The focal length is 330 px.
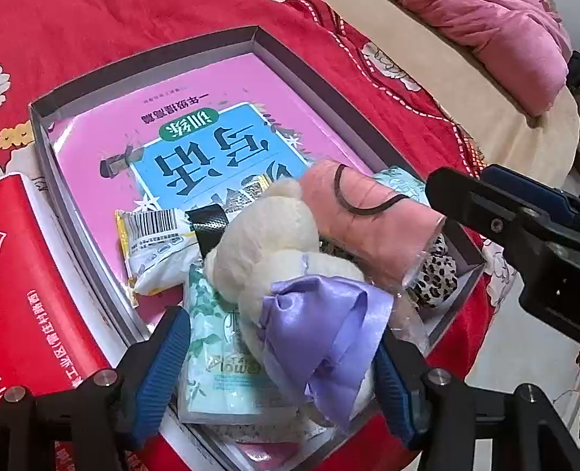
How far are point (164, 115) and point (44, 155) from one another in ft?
0.329

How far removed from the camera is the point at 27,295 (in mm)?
93

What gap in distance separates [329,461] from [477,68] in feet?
1.974

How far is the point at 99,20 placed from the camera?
269 millimetres

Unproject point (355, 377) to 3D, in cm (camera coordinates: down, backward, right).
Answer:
(4.3, -9.3, 2.0)

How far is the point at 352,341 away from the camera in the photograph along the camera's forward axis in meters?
0.095

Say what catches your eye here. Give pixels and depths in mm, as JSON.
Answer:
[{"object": "pink book", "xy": [198, 151], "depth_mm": 230}, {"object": "snack packet", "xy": [155, 237], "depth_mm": 162}, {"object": "cream plush bear", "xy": [273, 237], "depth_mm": 130}, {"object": "purple satin bow", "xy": [327, 329], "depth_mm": 96}, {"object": "grey shallow box", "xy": [150, 76], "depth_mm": 239}, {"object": "red tissue box", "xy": [10, 313], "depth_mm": 87}]

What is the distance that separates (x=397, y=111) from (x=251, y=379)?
292 millimetres

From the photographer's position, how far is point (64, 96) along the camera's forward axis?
0.194m

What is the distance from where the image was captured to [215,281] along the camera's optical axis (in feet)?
0.476

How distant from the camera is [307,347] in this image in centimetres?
9.8

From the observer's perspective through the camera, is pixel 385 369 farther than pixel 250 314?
No

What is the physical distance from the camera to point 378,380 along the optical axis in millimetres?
95

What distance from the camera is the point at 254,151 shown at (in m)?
0.243

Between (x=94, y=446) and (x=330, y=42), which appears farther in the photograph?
(x=330, y=42)

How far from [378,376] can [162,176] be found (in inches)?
7.39

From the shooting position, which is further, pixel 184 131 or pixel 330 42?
pixel 330 42

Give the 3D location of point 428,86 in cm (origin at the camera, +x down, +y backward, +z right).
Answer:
(-19.2, -37.3, 18.3)
